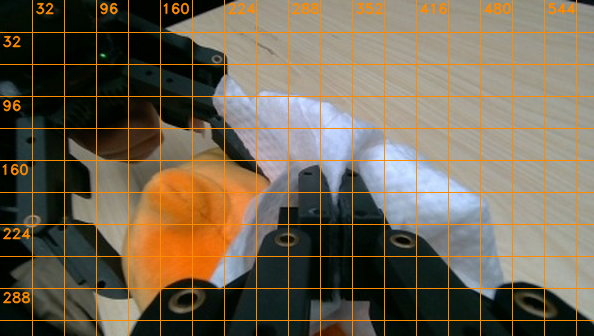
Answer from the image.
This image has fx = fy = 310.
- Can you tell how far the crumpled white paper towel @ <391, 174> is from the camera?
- ~10.2 cm
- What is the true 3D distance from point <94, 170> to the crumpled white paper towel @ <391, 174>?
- ~28.6 cm
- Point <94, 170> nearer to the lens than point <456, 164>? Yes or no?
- no
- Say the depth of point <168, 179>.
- ~12.9 cm
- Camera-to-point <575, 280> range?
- ~17.5 cm
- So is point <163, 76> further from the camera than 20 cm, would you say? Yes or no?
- no
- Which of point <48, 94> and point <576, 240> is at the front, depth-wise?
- point <48, 94>
